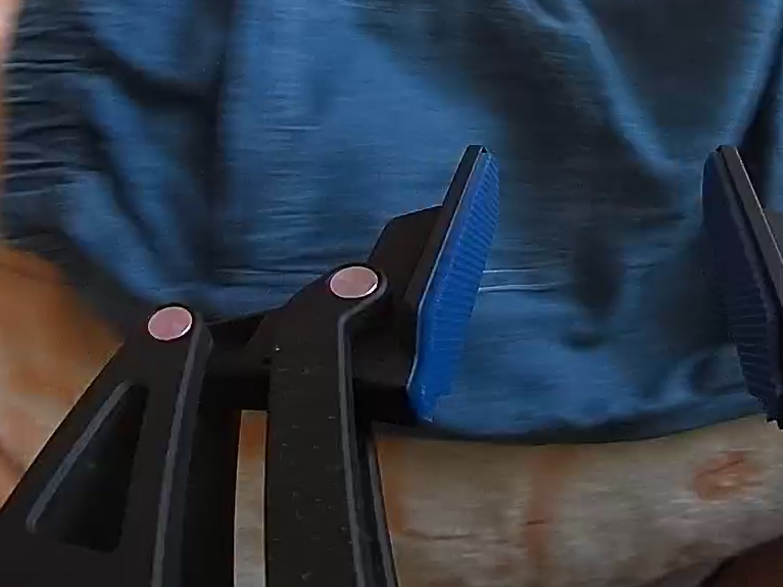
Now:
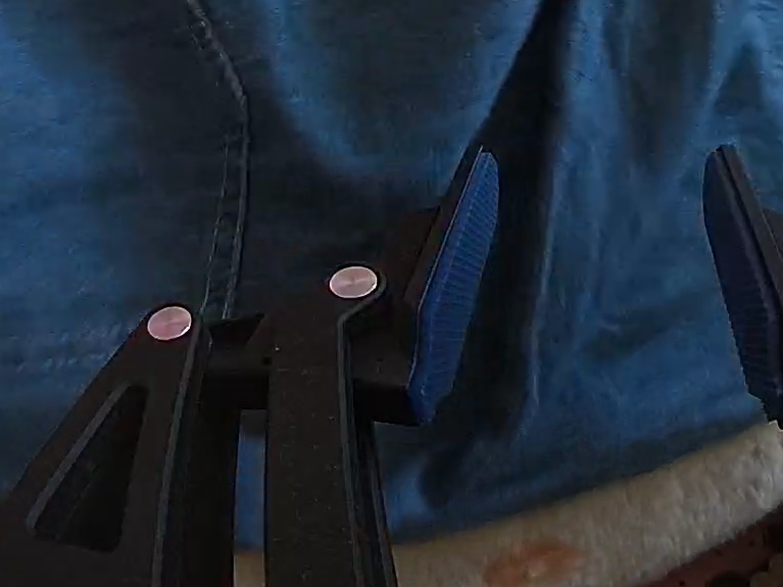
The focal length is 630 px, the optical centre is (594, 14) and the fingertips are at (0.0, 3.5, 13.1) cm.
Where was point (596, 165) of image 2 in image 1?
out of view
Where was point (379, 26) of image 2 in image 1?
[670, 85]
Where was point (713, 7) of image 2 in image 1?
out of view
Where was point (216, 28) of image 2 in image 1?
[572, 78]
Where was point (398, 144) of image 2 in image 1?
[692, 156]
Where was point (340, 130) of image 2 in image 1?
[658, 145]
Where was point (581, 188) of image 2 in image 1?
out of view
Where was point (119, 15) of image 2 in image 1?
[487, 65]
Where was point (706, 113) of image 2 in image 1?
out of view
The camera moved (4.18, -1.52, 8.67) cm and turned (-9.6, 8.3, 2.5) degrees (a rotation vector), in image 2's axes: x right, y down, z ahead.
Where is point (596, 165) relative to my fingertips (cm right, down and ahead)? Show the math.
In image 1: out of view, so can't triangulate
Estimated depth ≈ 14.4 cm
Right of the camera = (x - centre x) · depth / focal length = (596 - 594) · 14.4 / 630 = 0.0 cm
Down from the camera = (y - centre y) · depth / focal length = (165 - 14) · 14.4 / 630 = 3.5 cm
Offset = (right, down, depth) - fingertips = (0.0, 3.5, 14.4) - (0.0, 3.5, 13.1) = (0.0, 0.0, 1.3) cm
Would the fingertips close on that exact spot? maybe
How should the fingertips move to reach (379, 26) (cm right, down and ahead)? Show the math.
In image 1: (670, 85)
Lens distortion: small
Without the rotation = (670, 85) rotated by (9.6, -8.3, -2.5) degrees = (579, -23)
Parallax in x = 579 - 379 = 200 px
Pixels from centre = 579 - 594 = -15 px
Depth = (focal length · move right - pixels from centre · move ahead) / parallax = (630 · 4.18 - (-15) · 8.67) / 200 = (2633.4 - (-130.05)) / 200 = 2763.45 / 200 = 13.8 cm
Right of the camera ≈ -4.9 cm
Down from the camera ≈ 0.3 cm
Offset = (right, down, depth) - fingertips = (-4.9, 0.3, 13.8) - (0.0, 3.5, 13.1) = (-4.9, -3.2, 0.7) cm
Would the fingertips close on that exact spot? no
